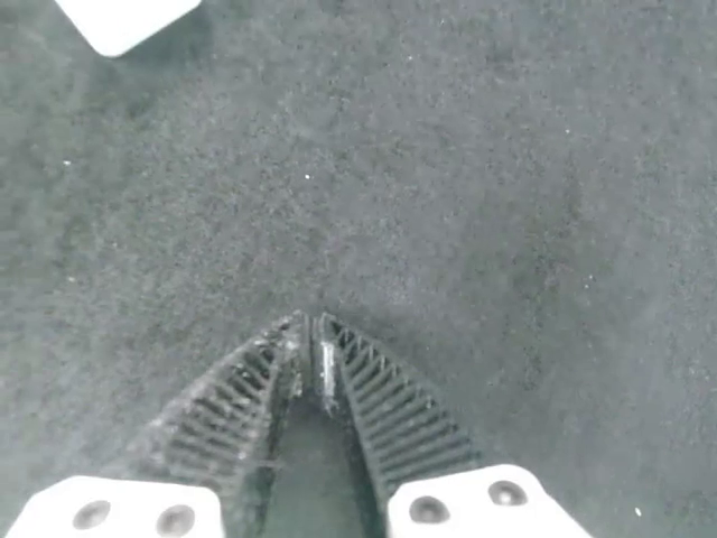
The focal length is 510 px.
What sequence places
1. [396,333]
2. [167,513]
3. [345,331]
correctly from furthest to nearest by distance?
1. [396,333]
2. [345,331]
3. [167,513]

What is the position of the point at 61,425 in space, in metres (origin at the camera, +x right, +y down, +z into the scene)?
(-0.068, 0.038, 0.118)

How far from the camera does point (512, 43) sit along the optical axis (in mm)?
152

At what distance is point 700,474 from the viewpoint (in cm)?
17.2

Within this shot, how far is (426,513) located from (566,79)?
0.136 m

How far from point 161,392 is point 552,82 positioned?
14.2 cm

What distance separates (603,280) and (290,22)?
0.120 meters

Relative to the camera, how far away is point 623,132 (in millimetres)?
163

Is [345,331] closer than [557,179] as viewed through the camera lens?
Yes

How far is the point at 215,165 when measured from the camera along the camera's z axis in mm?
128

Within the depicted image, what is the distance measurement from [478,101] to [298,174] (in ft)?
0.191

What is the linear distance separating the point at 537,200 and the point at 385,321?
60 mm

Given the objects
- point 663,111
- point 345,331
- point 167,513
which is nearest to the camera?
point 167,513

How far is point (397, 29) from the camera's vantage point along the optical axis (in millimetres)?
142

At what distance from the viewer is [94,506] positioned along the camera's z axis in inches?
2.86

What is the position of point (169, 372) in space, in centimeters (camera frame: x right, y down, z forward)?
(-4.5, 2.7, 12.5)

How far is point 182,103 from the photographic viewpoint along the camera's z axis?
12.6 centimetres

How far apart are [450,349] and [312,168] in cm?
6.4

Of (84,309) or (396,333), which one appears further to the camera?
(396,333)

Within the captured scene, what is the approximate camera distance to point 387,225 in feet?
0.462

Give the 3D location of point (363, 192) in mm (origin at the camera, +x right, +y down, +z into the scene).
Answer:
(3, -19, 139)

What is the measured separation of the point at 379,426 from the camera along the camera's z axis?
3.63 inches

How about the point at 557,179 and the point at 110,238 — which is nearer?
the point at 110,238
